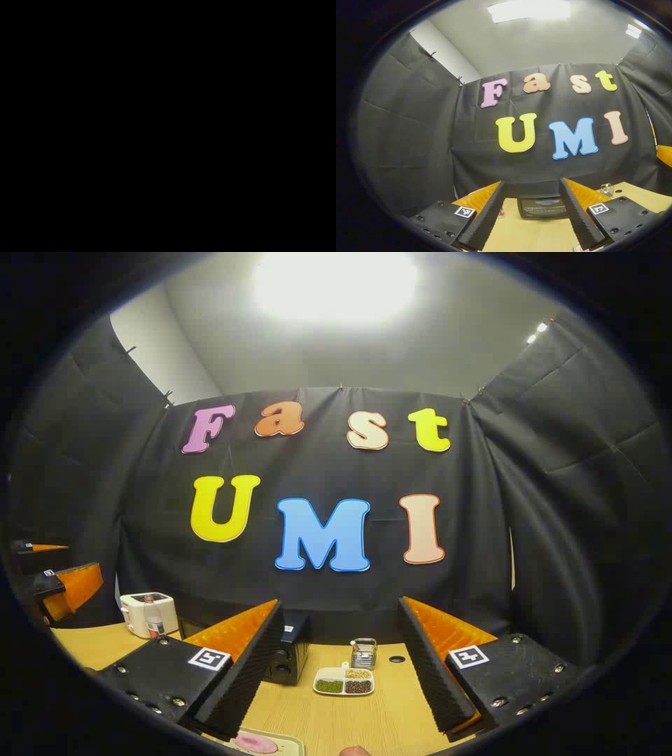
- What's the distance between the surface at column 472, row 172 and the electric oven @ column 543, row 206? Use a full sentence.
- The distance of the surface at column 472, row 172 from the electric oven @ column 543, row 206 is about 75.5 centimetres.
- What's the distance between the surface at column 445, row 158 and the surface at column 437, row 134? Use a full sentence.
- The distance of the surface at column 445, row 158 from the surface at column 437, row 134 is about 27.9 centimetres.
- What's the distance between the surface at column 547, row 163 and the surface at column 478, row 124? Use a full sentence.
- The distance of the surface at column 547, row 163 from the surface at column 478, row 124 is about 76.0 centimetres.
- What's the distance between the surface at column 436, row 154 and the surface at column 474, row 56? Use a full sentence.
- The distance of the surface at column 436, row 154 from the surface at column 474, row 56 is about 321.1 centimetres.
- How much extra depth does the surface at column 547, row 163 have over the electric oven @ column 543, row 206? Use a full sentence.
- The difference in camera distance, the surface at column 547, row 163 minus the electric oven @ column 543, row 206, is 37.2 centimetres.
